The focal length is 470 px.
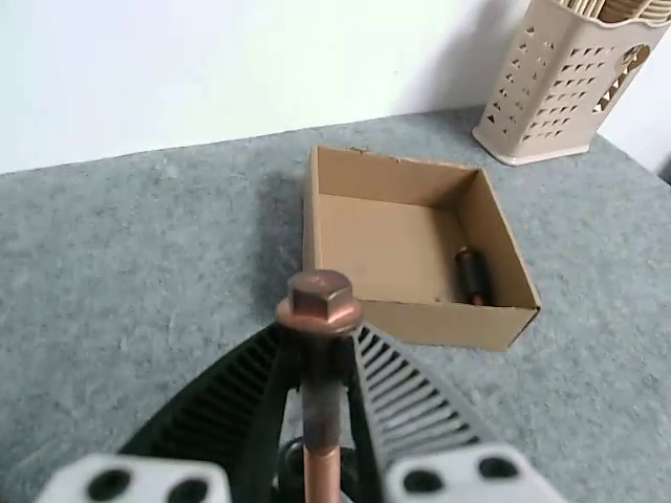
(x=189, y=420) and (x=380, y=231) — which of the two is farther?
(x=380, y=231)

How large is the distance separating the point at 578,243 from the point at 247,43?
34.8cm

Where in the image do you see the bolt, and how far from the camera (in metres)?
(320, 302), 0.108 metres

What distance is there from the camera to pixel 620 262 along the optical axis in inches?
17.20

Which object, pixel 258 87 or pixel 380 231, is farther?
pixel 258 87

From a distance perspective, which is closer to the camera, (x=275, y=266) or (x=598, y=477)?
(x=598, y=477)

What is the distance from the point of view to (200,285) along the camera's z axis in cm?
33.3

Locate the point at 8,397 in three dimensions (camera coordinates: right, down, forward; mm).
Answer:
(-179, 80, 259)

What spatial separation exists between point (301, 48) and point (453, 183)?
18.3 centimetres

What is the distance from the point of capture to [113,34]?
34.4 cm

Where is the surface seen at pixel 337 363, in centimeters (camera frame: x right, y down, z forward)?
(0.0, 2.7, 11.2)

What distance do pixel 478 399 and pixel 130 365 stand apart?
0.720ft

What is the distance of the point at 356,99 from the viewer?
1.639 feet

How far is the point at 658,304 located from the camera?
15.99 inches

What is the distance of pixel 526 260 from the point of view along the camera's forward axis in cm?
41.6

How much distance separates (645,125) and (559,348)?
2.368 feet

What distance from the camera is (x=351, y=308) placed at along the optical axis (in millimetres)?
112

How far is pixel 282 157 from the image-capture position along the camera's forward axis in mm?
447
